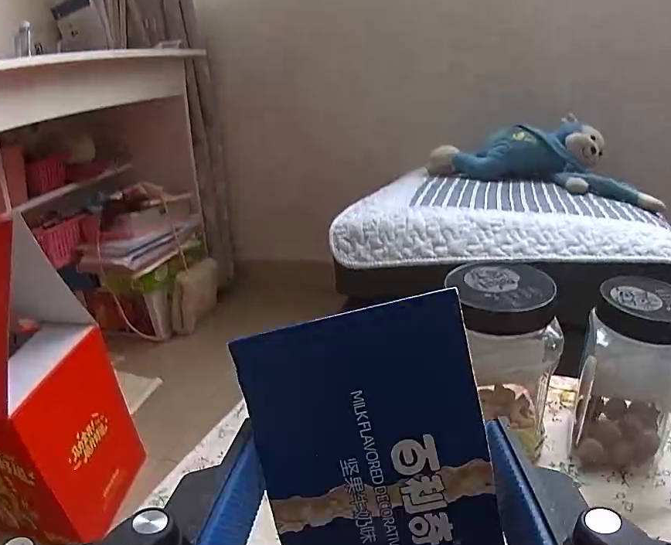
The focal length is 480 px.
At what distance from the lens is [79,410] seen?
2.055ft

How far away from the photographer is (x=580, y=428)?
0.365 meters

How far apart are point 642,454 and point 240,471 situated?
40.3 centimetres

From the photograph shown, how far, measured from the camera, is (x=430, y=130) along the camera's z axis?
3.845ft

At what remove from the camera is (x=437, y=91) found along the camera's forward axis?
44.45 inches

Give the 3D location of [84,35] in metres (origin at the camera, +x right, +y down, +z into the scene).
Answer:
(-0.731, -0.689, 1.116)

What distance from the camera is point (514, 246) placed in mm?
619

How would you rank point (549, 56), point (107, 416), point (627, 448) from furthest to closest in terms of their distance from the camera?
point (549, 56) → point (107, 416) → point (627, 448)

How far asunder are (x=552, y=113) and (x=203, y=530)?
1214 mm

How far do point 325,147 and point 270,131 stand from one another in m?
0.168

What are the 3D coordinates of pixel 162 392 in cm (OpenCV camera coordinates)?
(-39.2, 26.0, 99.9)

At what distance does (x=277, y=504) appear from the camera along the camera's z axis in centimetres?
10.1

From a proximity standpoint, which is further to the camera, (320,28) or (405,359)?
(320,28)

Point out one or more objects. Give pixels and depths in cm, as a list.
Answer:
- blue plush monkey (541, 157): 85.9 cm
- open red cardboard box (23, 420): 49.8 cm
- bookshelf (0, 110): 64.6 cm
- dark blue biscuit box (379, 466): 9.8 cm

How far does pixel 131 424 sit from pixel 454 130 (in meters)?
0.993

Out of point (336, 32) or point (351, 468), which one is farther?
point (336, 32)

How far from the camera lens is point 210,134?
4.263 ft

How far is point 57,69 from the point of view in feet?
2.443
